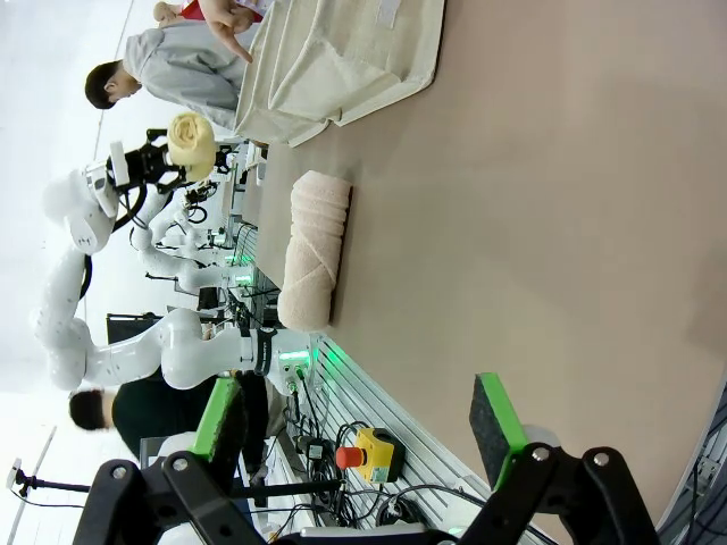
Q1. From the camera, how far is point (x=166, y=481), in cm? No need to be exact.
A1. 9 cm.

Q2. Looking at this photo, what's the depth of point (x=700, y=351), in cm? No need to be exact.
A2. 15 cm.

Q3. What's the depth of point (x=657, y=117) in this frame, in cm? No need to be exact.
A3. 17 cm.

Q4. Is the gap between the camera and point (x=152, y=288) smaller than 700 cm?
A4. Yes.

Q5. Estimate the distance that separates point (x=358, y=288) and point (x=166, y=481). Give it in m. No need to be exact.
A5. 0.42 m.

